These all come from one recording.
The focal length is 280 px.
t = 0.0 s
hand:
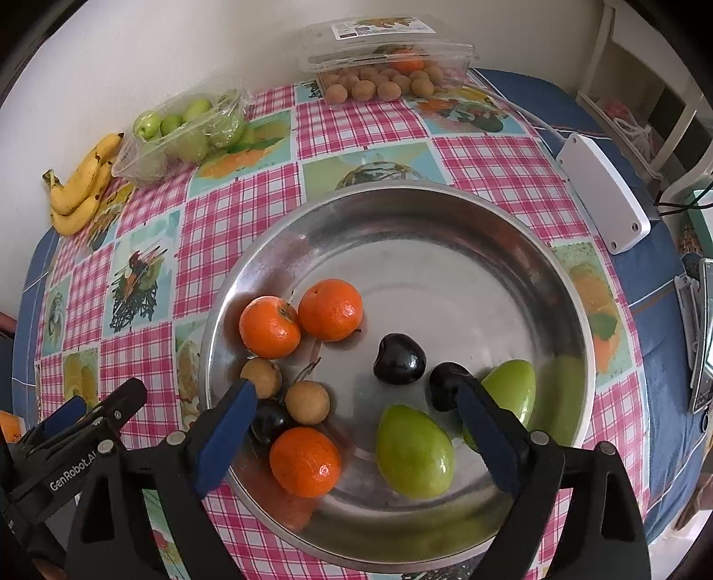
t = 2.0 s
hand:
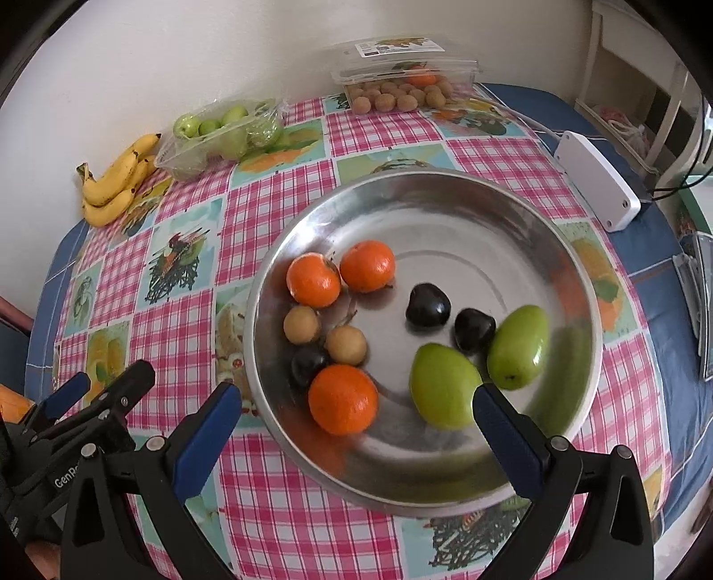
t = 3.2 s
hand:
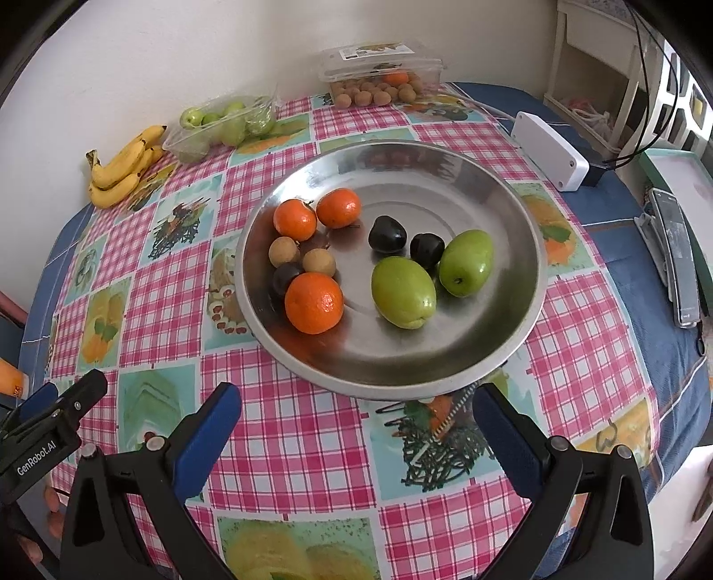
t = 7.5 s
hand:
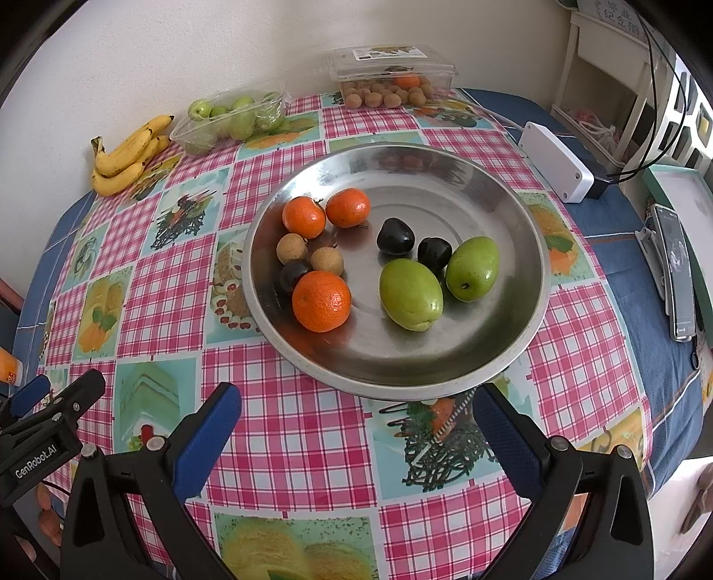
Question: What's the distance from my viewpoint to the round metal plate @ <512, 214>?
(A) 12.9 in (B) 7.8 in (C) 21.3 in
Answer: B

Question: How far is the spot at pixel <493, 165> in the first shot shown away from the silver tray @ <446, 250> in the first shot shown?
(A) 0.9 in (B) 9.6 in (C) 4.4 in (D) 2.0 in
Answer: C

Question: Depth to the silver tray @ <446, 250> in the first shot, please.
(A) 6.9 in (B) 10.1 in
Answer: A

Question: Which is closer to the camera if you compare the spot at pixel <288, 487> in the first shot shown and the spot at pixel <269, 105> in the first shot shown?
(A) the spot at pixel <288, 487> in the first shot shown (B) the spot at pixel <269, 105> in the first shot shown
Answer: A

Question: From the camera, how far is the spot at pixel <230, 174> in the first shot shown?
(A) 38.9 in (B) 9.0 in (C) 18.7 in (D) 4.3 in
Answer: B

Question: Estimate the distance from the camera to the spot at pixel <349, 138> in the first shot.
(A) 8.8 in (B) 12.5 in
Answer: A

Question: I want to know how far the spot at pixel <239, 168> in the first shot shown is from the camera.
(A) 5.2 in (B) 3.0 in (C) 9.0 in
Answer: C

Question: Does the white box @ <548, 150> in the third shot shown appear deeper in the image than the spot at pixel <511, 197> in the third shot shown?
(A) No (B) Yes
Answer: B

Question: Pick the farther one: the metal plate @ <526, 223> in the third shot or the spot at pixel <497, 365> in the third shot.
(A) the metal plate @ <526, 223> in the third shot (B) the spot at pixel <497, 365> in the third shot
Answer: A

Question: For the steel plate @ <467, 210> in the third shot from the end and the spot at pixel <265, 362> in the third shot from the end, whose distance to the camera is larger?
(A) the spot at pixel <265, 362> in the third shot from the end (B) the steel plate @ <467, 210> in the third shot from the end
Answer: B

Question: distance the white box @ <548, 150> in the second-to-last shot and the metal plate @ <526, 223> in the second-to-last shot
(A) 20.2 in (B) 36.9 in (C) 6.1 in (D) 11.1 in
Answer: C

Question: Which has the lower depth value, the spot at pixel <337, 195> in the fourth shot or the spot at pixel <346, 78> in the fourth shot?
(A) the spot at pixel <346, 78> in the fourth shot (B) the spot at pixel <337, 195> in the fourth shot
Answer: B

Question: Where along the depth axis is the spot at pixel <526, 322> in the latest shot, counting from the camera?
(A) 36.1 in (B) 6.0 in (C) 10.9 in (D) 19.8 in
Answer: B

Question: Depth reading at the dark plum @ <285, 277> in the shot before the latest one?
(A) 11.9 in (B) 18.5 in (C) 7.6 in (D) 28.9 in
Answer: C

